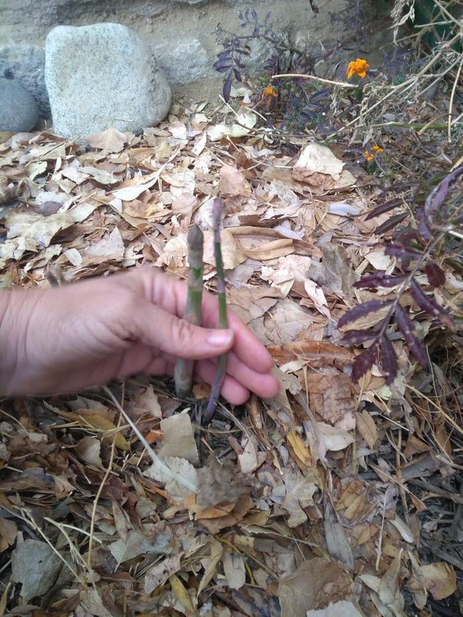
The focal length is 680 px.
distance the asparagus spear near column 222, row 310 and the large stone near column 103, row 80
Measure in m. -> I'd say 0.524 m.
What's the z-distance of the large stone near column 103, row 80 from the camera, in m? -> Maybe 0.913 m.
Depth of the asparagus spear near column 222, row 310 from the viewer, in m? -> Looks like 0.524 m.
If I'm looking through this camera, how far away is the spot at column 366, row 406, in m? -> Maybe 0.608 m.
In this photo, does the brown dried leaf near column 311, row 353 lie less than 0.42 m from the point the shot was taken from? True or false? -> False
